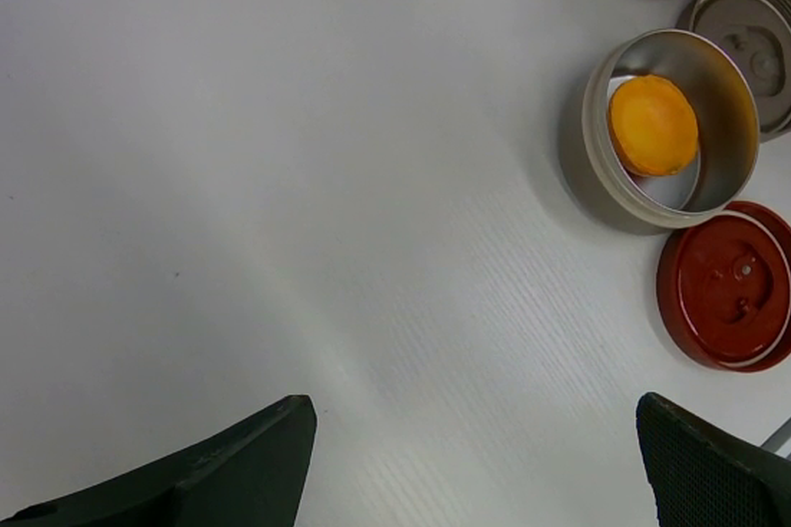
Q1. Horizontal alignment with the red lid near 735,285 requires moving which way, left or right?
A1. right

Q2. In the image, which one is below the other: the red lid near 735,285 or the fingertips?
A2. the fingertips

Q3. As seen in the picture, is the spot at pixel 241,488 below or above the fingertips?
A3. below

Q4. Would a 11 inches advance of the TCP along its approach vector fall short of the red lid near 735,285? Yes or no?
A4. no

